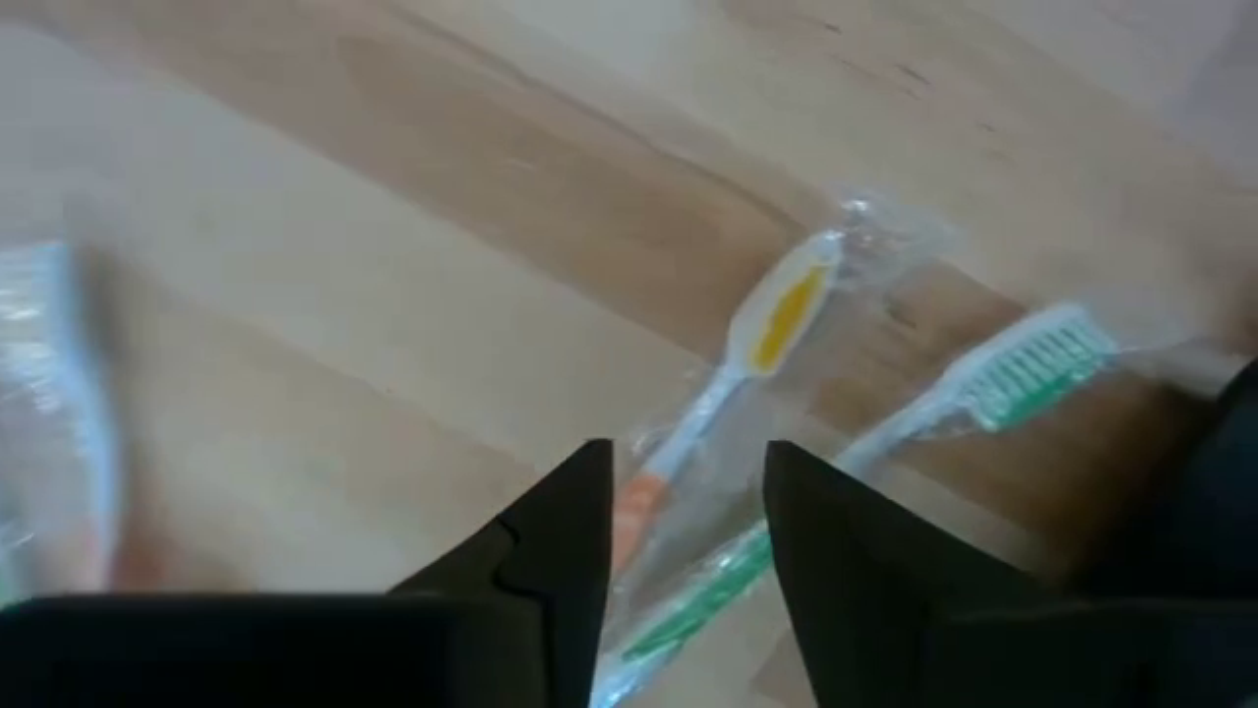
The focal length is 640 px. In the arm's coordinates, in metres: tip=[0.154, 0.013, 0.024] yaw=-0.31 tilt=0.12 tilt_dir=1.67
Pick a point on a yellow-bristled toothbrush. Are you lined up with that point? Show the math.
Yellow-bristled toothbrush: pixel (771, 323)
Spot straight below the gripper: (682, 395)
Error right in the image ≈ 0.019 m
Error up in the image ≈ 0.017 m
Image right, in the arm's axes = (cos(yaw), sin(yaw)) = (cos(-0.31), sin(-0.31)) = (0.952, -0.305)
Image up, in the arm's axes = (-sin(yaw), cos(yaw)) = (0.305, 0.952)
Move = error right × image right + error up × image up = 0.019 × (0.952, -0.305) + 0.017 × (0.305, 0.952) = (0.023, 0.010) m
New position = tip + move = (0.154, 0.013) + (0.023, 0.010) = (0.177, 0.023) m
Length of the move = √(0.023² + 0.010²) = 0.025 m
Lined up (within 0.02 m)? 0.025 ≥ 0.02, so no
